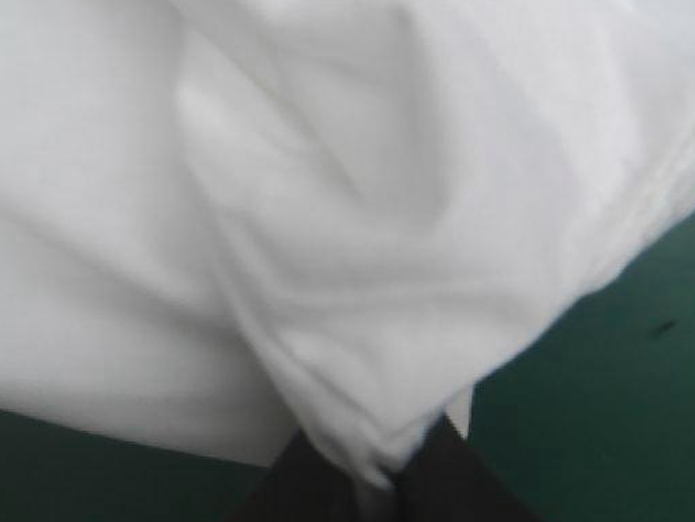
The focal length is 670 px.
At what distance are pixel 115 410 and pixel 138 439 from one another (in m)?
0.010

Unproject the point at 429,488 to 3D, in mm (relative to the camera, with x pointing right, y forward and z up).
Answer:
(10, 82, -27)

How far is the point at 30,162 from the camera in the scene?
132mm

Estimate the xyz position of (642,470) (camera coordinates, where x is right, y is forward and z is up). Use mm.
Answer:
(65, 150, -46)

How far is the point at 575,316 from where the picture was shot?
0.141 meters

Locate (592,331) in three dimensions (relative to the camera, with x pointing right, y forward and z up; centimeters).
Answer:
(5.2, 14.2, -1.5)

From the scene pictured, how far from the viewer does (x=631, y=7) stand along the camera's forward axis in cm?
12.1

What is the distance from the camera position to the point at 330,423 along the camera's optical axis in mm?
98

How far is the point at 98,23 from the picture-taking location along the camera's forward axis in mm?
128

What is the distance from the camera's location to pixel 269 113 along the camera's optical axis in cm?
12.7

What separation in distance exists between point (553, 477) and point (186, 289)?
91 millimetres

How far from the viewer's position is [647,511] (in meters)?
0.153

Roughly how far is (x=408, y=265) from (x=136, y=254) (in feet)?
0.177

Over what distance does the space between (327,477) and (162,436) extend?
7.4 cm

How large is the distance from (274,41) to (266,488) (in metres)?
0.077

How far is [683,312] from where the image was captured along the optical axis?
13.9 centimetres

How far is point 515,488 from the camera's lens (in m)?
0.153

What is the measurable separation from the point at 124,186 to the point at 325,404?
0.201 ft
